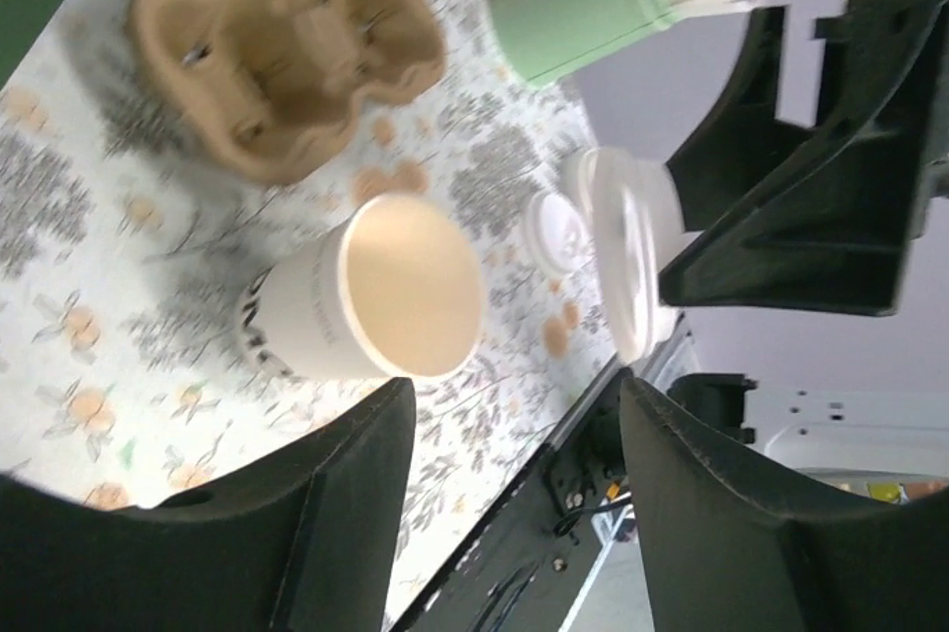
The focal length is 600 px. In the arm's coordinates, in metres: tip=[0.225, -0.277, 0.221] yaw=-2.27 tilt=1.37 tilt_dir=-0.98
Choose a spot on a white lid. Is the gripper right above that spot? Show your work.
White lid: pixel (557, 237)
Where the gripper would land: (145, 442)
Error right in the picture ≈ 0.310 m
Error up in the picture ≈ 0.222 m
Picture right, in the arm's axes = (cos(yaw), sin(yaw)) = (cos(-2.27), sin(-2.27)) = (-0.644, -0.765)
Picture up, in the arm's axes = (-sin(yaw), cos(yaw)) = (0.765, -0.644)
Move = error right × picture right + error up × picture up = 0.310 × (-0.644, -0.765) + 0.222 × (0.765, -0.644) = (-0.030, -0.380) m
Target = tip + move = (0.225, -0.277) + (-0.030, -0.380) = (0.195, -0.657) m
Distance to move = √((-0.030)² + (-0.380)²) = 0.381 m
Lined up (within 0.02 m)? 0.381 ≥ 0.02, so no
